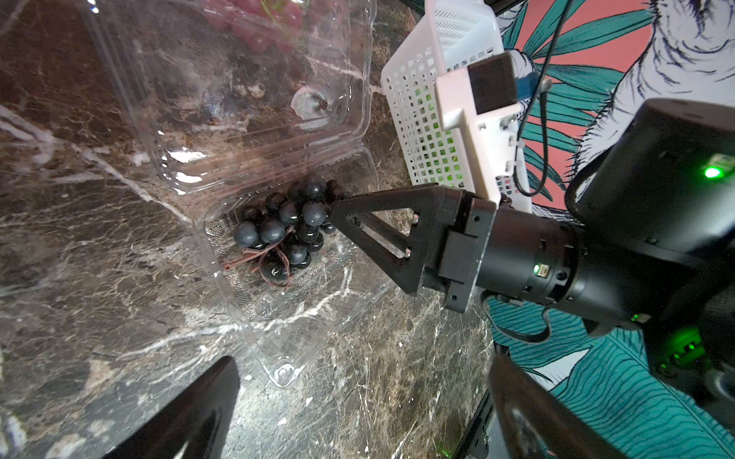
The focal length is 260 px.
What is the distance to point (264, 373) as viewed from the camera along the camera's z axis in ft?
0.72

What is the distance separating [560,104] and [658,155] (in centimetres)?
50.2

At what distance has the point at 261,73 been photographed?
0.24 m

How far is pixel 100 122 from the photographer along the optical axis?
0.16 metres

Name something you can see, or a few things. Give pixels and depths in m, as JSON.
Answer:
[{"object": "stem", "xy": [251, 254], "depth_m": 0.206}]

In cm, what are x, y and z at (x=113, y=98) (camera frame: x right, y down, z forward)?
(-16.0, -7.5, 16.6)

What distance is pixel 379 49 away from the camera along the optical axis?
0.37m

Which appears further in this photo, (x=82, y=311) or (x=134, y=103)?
(x=134, y=103)

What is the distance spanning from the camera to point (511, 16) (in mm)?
520

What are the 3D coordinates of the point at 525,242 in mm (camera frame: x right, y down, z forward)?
(92, 11, 144)

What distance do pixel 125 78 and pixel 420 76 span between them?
0.28 meters

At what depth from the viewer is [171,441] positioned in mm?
64

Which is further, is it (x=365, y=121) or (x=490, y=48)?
(x=490, y=48)

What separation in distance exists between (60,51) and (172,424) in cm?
21.1

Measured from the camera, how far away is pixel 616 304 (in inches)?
5.51

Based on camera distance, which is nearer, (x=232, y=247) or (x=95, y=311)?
(x=95, y=311)

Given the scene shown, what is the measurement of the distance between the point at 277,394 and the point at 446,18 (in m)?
0.45

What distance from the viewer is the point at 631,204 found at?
11.7 cm
